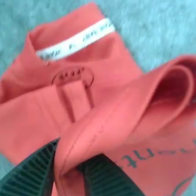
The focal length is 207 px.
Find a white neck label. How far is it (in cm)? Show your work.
Position in the image: (73, 39)
Endpoints: (41, 58), (112, 24)
Size in pixels = sqrt((112 - 41)^2 + (58 - 24)^2) = 79 px
Actual size ≈ 6.5 cm
Depth = focal length * actual size / size in pixels = 207 * 6.5 / 79 = 17.0 cm
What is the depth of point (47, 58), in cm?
17.0
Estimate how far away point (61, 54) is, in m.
0.171
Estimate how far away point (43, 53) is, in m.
0.170
